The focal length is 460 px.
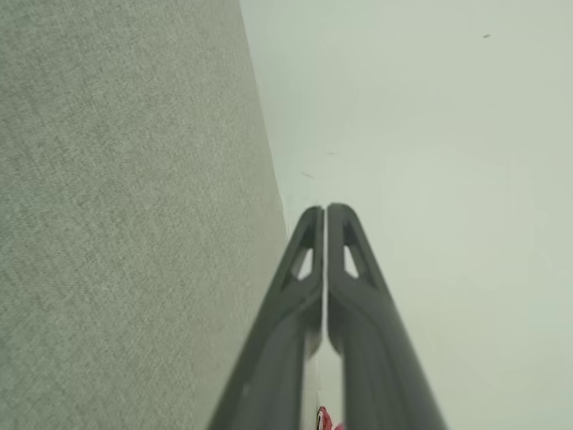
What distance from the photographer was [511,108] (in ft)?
1.585

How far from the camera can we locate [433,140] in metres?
0.522

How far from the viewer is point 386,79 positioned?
0.493 meters

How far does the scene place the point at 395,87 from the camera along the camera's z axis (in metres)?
0.496
